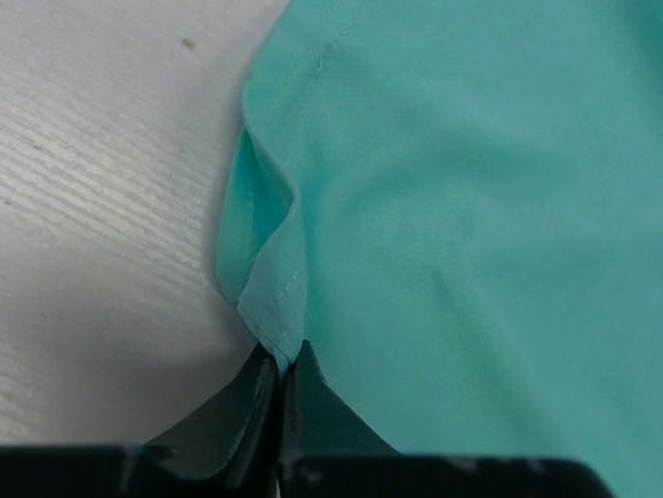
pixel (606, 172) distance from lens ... 8.0 inches.
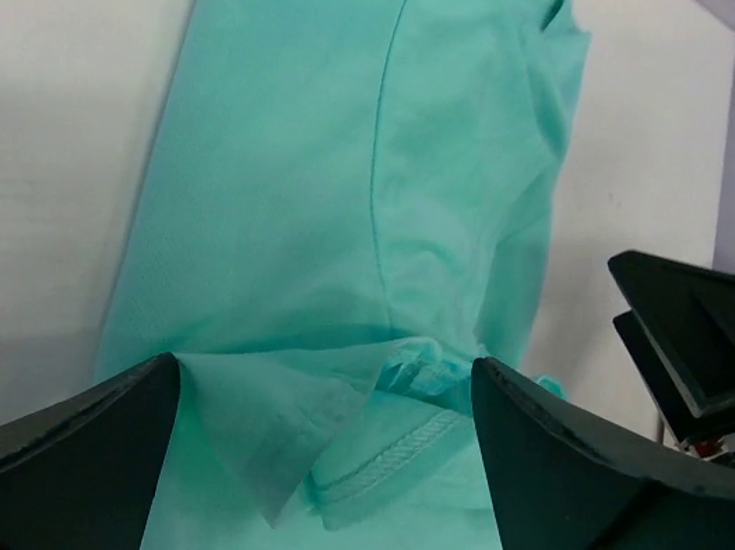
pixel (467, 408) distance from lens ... 8.8 inches.
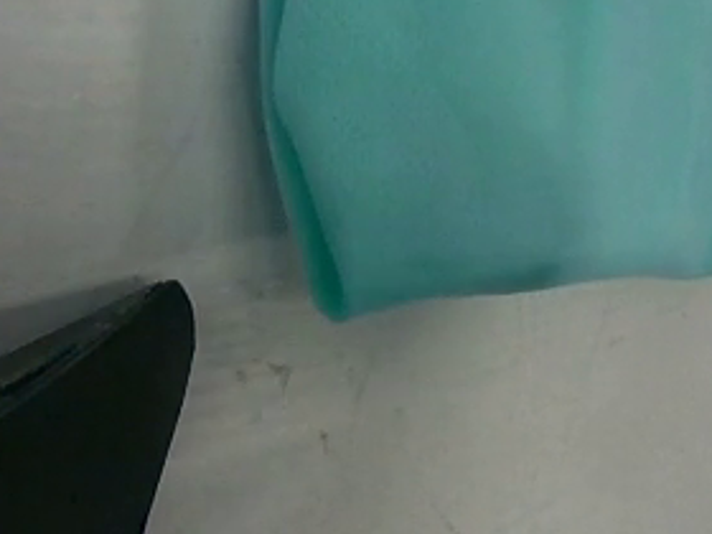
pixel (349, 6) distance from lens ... 5.9 inches.
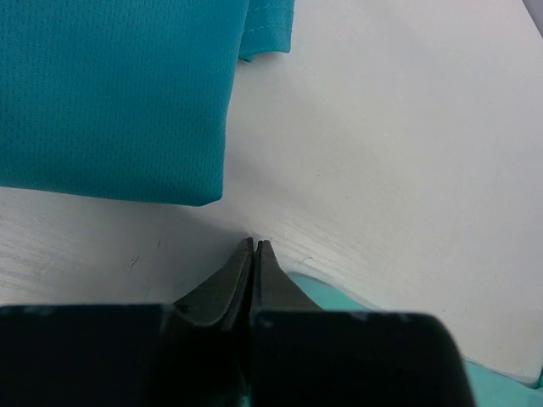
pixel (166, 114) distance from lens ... 3.6 inches.
